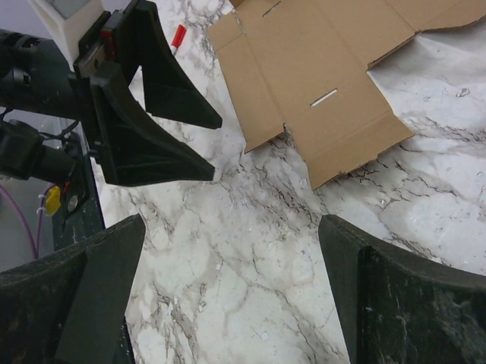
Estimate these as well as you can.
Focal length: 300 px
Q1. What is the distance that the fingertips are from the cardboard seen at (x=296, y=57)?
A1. The distance from the fingertips to the cardboard is 26.0 cm.

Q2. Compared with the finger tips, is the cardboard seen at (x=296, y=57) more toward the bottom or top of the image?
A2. The cardboard seen at (x=296, y=57) is nearer the top of the image than the finger tips.

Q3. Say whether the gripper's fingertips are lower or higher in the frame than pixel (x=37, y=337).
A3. The gripper's fingertips are higher in the frame.

